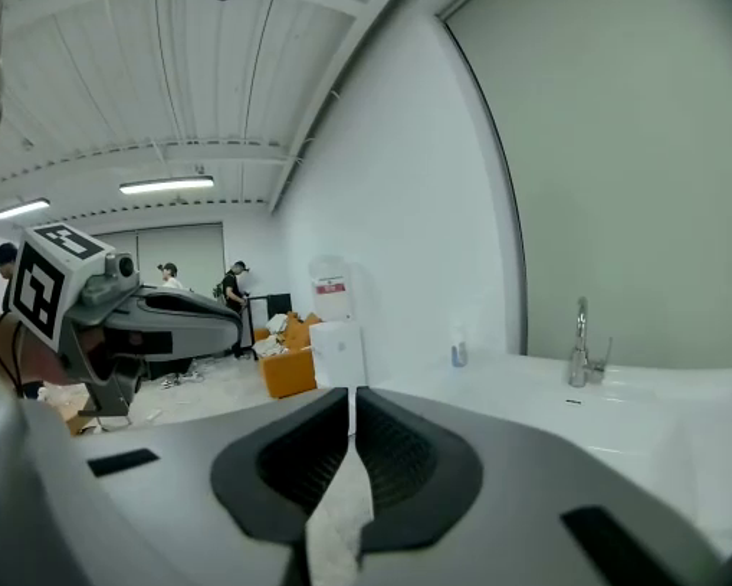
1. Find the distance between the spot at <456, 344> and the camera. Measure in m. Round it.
0.77 meters.
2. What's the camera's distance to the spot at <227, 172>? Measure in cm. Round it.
251 centimeters.
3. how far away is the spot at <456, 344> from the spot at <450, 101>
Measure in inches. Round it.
38 inches.
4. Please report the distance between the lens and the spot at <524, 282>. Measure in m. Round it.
0.74 meters.
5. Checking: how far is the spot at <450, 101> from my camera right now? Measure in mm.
682 millimeters.
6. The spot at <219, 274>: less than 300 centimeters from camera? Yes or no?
No.
